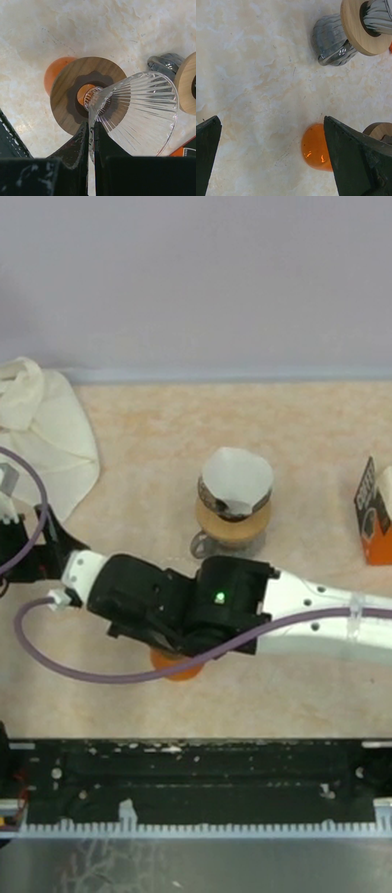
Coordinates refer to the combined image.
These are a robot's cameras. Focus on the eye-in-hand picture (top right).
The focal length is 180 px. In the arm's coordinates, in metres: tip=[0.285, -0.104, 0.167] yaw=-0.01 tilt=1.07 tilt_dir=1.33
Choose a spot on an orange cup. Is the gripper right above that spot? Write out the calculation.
Orange cup: at (315, 147)
Going straight down, the gripper lands at: (235, 122)
Error right in the picture ≈ 0.146 m
Error up in the picture ≈ -0.044 m
Picture right, in the arm's axes = (cos(yaw), sin(yaw)) = (cos(-0.01), sin(-0.01)) = (1.000, -0.010)
Picture up, in the arm's axes = (-sin(yaw), cos(yaw)) = (0.010, 1.000)
Move = error right · picture right + error up · picture up = 0.146 · (1.000, -0.010) + (-0.044) · (0.010, 1.000) = (0.146, -0.045) m
Target = tip + move = (0.285, -0.104) + (0.146, -0.045) = (0.431, -0.149) m
Distance to move = √(0.146² + (-0.045)²) = 0.153 m
Lined up (within 0.02 m)? 0.153 ≥ 0.02, so no
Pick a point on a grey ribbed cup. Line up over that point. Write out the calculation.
Grey ribbed cup: at (332, 41)
Going straight down, the gripper lands at: (235, 122)
Error right in the picture ≈ 0.161 m
Error up in the picture ≈ 0.149 m
Picture right, in the arm's axes = (cos(yaw), sin(yaw)) = (cos(-0.01), sin(-0.01)) = (1.000, -0.010)
Picture up, in the arm's axes = (-sin(yaw), cos(yaw)) = (0.010, 1.000)
Move = error right · picture right + error up · picture up = 0.161 · (1.000, -0.010) + 0.149 · (0.010, 1.000) = (0.162, 0.147) m
Target = tip + move = (0.285, -0.104) + (0.162, 0.147) = (0.447, 0.043) m
Distance to move = √(0.162² + 0.147²) = 0.219 m
Lined up before moving (within 0.02 m)? 0.219 ≥ 0.02, so no
